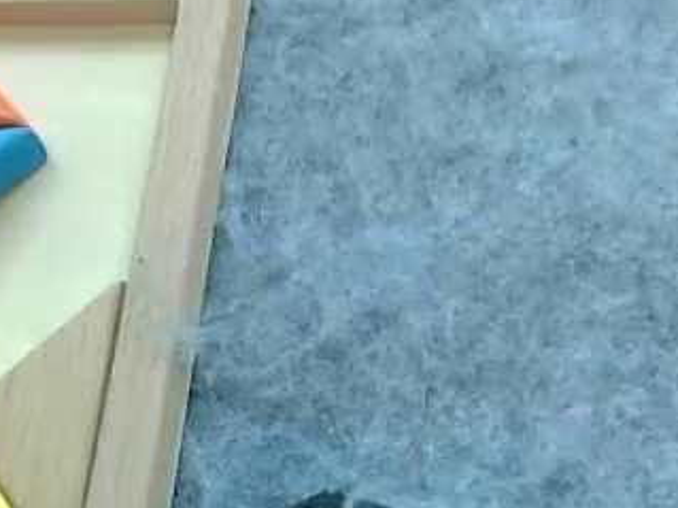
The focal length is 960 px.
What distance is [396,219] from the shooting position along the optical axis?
15.8 cm

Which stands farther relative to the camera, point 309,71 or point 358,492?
point 309,71

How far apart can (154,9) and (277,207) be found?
4.4 cm

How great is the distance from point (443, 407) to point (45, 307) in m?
0.069

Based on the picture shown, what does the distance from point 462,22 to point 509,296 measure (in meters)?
0.051

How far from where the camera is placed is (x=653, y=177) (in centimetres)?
15.1

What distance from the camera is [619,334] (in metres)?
0.144

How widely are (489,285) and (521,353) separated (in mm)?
12

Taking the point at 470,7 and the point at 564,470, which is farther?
the point at 470,7

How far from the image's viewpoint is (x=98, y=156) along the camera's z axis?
0.175 metres

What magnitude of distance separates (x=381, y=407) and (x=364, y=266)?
0.023 meters

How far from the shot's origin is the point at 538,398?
0.143 metres

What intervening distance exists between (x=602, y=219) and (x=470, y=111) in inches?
1.15

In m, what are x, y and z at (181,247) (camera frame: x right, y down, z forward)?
(-0.026, -0.001, 0.160)

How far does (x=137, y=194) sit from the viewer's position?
0.556ft

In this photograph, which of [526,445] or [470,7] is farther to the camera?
[470,7]

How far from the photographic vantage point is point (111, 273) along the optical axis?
0.539 ft

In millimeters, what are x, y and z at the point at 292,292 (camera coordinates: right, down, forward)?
(-8, 6, 158)

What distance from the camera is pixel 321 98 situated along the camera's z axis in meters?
0.170

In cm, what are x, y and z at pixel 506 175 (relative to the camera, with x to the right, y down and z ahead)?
(2.7, -1.3, 15.6)

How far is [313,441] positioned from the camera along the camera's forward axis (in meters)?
0.150
